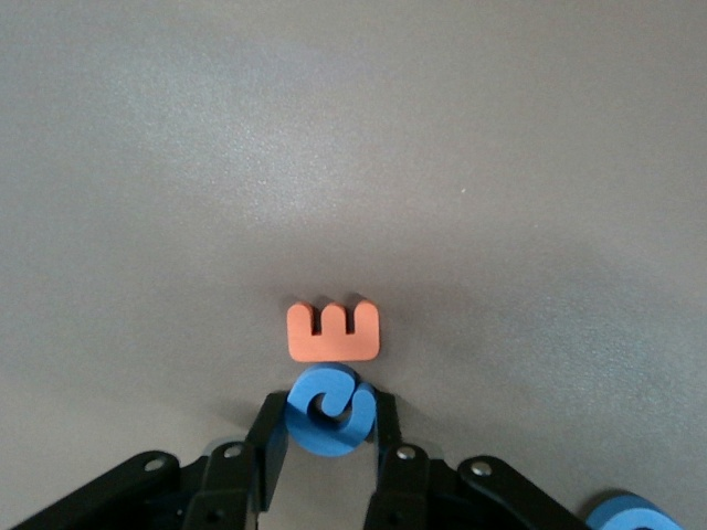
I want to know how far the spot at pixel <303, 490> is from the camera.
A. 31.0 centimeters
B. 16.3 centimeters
B
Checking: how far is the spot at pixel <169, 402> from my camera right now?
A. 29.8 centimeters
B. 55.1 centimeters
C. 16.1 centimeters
C
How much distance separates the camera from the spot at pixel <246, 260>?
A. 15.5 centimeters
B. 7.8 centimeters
A
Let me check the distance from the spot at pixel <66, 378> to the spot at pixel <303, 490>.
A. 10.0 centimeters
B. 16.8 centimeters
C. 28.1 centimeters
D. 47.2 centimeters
A
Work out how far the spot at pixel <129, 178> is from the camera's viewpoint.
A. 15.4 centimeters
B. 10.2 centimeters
A
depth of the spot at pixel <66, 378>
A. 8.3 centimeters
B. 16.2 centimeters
B
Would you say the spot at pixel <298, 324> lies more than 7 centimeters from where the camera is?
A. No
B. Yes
B
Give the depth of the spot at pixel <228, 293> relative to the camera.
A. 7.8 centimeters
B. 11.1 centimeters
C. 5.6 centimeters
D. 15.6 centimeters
D
